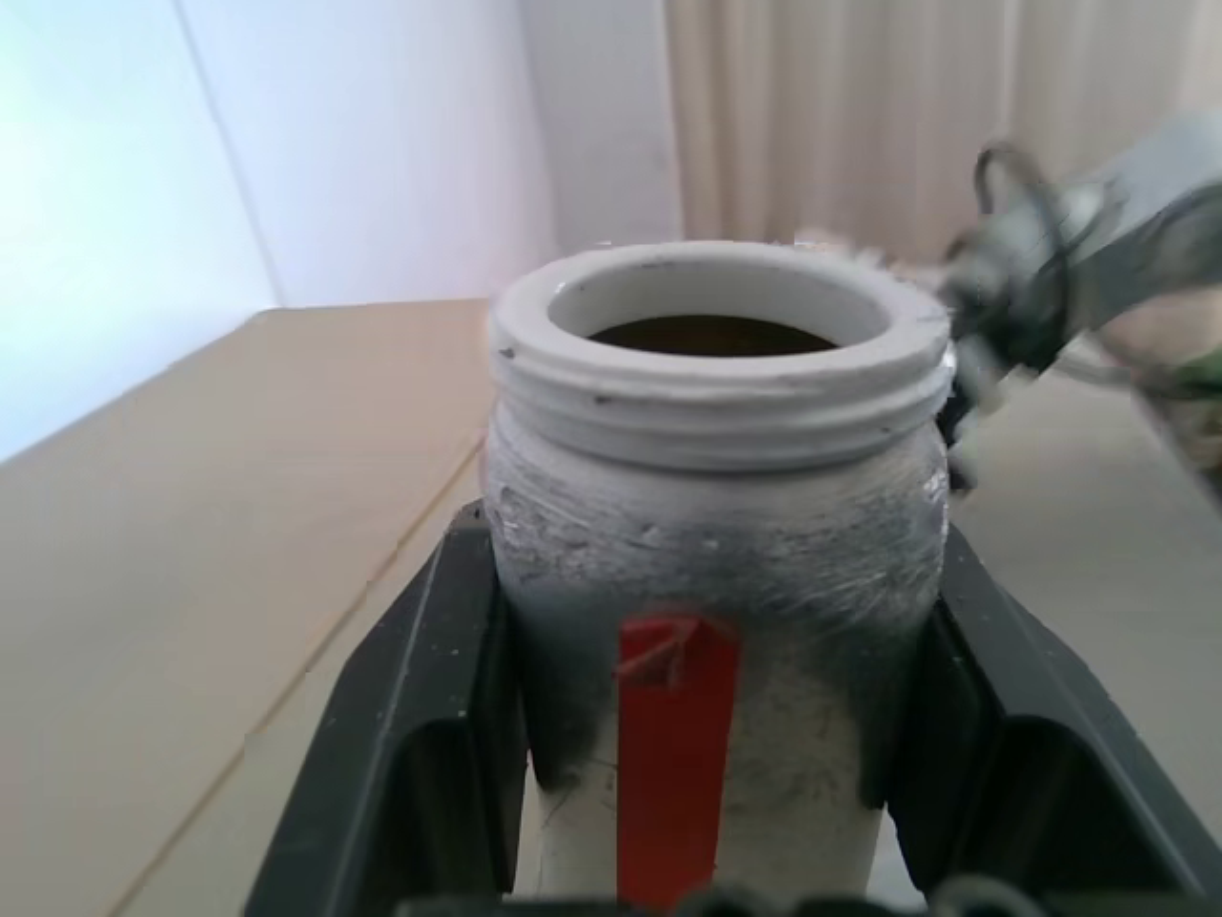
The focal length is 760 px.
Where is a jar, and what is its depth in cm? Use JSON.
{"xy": [715, 453], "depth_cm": 5.5}
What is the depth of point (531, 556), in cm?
6.4
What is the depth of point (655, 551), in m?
0.058
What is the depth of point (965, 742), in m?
0.063
